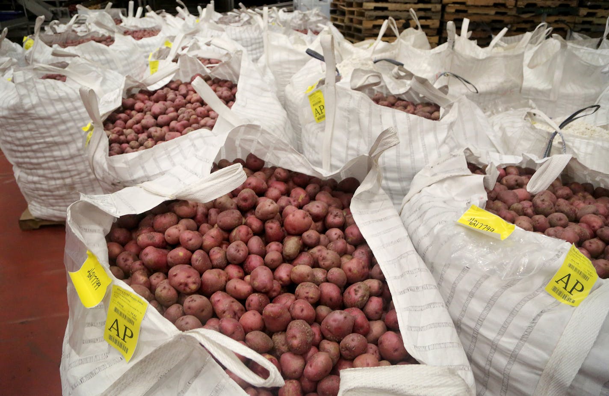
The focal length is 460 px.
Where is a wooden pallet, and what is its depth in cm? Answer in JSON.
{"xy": [480, 18], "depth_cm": 464.3}
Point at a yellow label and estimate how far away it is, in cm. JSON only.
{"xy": [124, 320], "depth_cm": 118.4}
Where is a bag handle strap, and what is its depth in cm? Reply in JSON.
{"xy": [329, 99], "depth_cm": 187.1}
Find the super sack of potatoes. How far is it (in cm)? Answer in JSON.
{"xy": [178, 114], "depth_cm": 243.5}
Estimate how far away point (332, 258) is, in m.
1.45
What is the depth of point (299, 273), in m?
1.40
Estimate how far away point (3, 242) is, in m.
3.11
